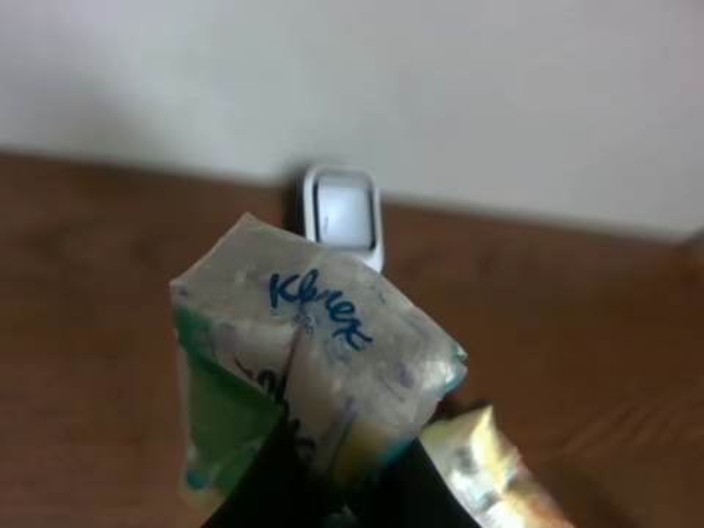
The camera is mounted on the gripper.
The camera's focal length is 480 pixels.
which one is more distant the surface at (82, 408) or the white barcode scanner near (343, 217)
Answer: The white barcode scanner near (343, 217).
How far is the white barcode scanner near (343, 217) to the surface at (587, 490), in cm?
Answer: 44.1 cm.
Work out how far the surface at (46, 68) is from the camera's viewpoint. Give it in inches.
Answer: 14.6 in.
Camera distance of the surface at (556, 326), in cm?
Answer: 67.9 cm.
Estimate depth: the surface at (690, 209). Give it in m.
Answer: 0.798 m.
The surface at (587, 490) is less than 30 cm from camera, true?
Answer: No.
